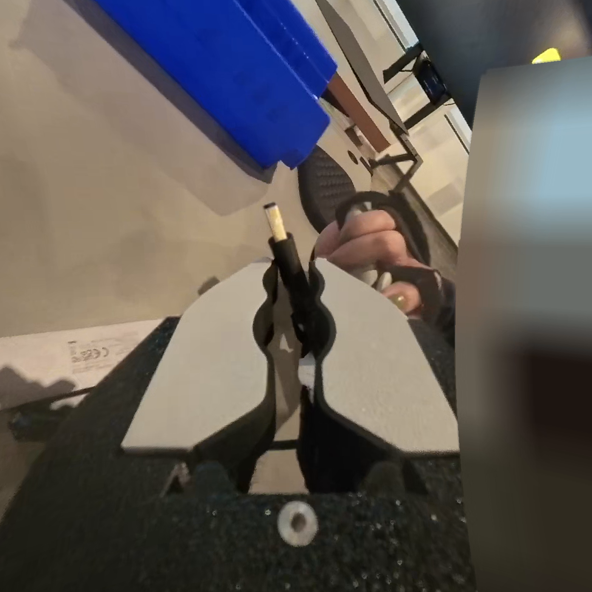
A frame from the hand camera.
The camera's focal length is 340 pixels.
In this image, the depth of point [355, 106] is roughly 27.7 in.
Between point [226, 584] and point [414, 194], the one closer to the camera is point [226, 584].
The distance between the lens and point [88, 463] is 2.4 in.
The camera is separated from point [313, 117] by 13.8 in.
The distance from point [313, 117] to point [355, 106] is 16.8 in.
